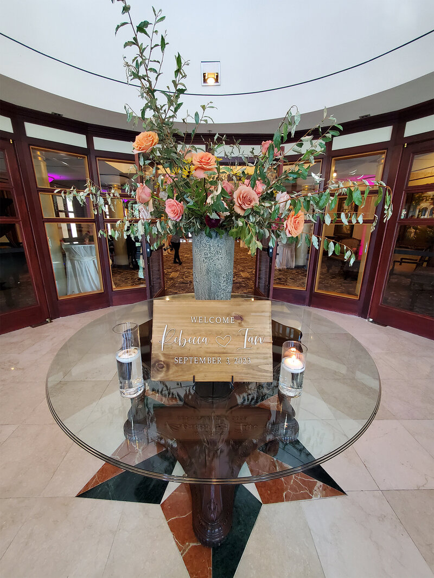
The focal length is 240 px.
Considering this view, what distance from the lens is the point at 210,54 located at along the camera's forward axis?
7.85ft

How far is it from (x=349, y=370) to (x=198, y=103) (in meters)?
3.02

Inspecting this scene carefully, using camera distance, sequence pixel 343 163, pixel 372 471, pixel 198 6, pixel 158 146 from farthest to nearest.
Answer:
pixel 343 163, pixel 198 6, pixel 372 471, pixel 158 146

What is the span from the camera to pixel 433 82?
2.03 meters

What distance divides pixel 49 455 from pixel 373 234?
393cm

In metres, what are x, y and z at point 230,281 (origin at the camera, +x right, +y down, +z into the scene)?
(0.06, -0.04, 1.10)

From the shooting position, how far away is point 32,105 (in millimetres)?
2529

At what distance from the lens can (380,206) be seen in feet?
10.1

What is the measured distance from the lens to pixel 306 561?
0.98m

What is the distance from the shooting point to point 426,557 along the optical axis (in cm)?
100

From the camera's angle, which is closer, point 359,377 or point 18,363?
point 359,377

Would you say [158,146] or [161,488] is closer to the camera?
[158,146]

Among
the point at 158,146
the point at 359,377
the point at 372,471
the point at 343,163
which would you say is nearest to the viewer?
the point at 158,146

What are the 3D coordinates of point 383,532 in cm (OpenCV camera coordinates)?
(76, 111, 108)

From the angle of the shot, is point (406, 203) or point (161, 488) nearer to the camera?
point (161, 488)

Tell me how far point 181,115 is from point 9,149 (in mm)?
1986

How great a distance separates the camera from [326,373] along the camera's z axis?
121 centimetres

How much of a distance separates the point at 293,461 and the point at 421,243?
129 inches

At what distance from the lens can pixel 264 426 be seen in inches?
33.6

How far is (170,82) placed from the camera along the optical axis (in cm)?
258

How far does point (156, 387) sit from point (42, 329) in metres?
2.67

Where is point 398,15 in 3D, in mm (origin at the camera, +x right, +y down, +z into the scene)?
(1423, -2144, 1862)

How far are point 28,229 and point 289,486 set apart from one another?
3.65m
